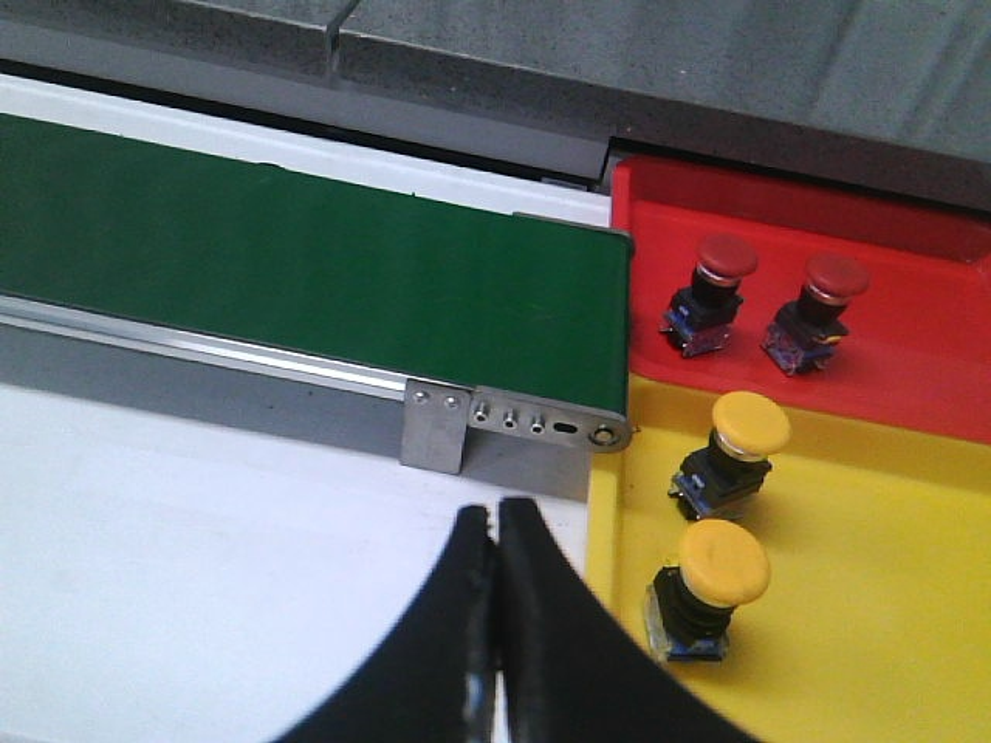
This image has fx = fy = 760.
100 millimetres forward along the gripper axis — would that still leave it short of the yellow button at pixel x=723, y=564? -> Yep.
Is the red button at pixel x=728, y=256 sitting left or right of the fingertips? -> right
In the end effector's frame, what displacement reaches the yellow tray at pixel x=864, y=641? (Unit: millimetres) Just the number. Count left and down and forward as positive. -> -178, 193, 206
